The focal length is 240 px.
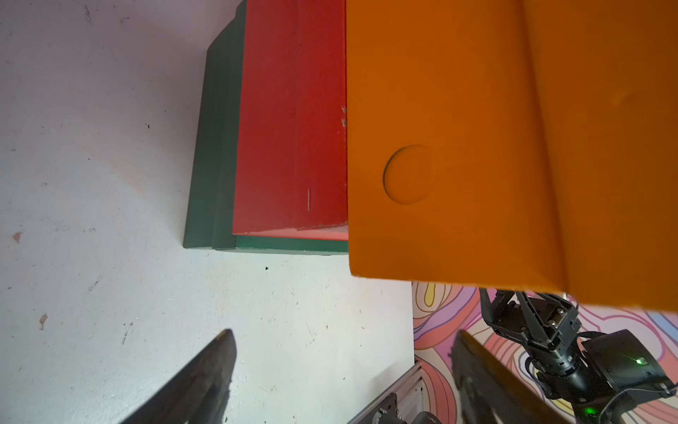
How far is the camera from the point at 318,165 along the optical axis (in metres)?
0.131

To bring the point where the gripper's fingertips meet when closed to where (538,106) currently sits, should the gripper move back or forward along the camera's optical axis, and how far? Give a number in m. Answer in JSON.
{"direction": "back", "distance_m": 0.019}

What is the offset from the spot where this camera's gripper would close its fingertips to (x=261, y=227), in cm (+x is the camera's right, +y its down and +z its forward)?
(-5.3, -3.9, 6.6)

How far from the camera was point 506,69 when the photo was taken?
8.2 cm

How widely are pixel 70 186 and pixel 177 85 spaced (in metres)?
0.146

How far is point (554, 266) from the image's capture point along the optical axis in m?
0.070

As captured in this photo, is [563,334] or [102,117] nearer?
[102,117]

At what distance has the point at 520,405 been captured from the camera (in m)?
0.060

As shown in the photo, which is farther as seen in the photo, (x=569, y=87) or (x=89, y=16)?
(x=89, y=16)

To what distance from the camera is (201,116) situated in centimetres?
28.9

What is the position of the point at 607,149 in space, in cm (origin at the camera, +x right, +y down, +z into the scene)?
(7.1, -1.5, 6.2)

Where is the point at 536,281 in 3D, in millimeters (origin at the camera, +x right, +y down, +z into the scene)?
(60, 21, 72)

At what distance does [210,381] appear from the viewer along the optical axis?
0.257ft

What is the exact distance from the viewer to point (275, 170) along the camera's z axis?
15.8 centimetres

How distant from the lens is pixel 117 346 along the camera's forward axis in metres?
0.216

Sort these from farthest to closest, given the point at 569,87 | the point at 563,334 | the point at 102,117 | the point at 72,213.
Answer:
the point at 563,334 > the point at 102,117 > the point at 72,213 > the point at 569,87

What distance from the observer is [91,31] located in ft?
0.737

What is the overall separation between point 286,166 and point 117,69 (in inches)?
9.18

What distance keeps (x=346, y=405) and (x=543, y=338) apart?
1.161 ft

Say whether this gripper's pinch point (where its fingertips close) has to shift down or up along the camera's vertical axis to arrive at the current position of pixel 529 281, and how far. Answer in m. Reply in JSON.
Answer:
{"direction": "up", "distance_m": 0.029}

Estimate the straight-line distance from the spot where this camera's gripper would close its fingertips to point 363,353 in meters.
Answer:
0.494

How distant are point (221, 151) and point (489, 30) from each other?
0.227 meters

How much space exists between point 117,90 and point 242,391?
0.348 m

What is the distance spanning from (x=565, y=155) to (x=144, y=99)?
342 millimetres

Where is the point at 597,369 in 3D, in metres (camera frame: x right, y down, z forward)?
(0.359, 0.209, 0.329)

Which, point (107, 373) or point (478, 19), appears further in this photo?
point (107, 373)

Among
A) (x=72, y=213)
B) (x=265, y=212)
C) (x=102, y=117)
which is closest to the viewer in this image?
(x=265, y=212)
